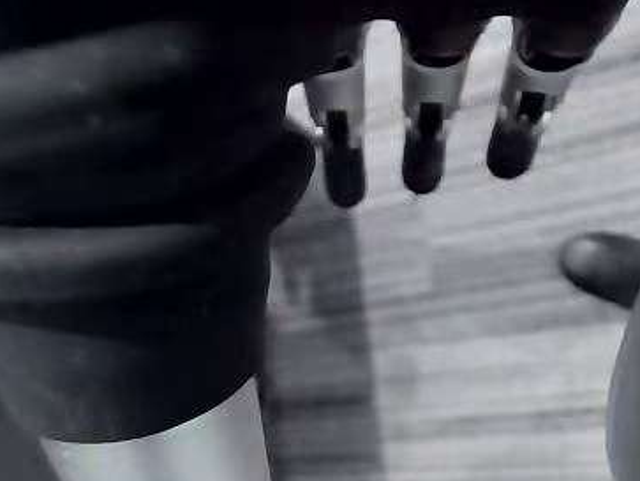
How far does the camera sit from the spot at x=111, y=462? Reply in plain English. -> The camera is 68 mm from the spot at x=111, y=462.
Tell me: the spot at x=522, y=268 or the spot at x=360, y=346, which is nearer the camera? Reply in plain English. -> Pretty sure it's the spot at x=522, y=268.
I'm trying to tell which is farther from the camera, the spot at x=580, y=168 or the spot at x=279, y=386. Reply in plain English. -> The spot at x=279, y=386, it's more distant.
What's the camera depth reading for the spot at x=464, y=407? Reply in plain English. -> Around 592 mm.
Does the spot at x=519, y=191 lie beyond 300 mm of the camera? Yes or no? -> Yes.
For the log: distance between the spot at x=522, y=268 and the spot at x=464, y=407? Reply in plain English. -> Looks like 175 mm.
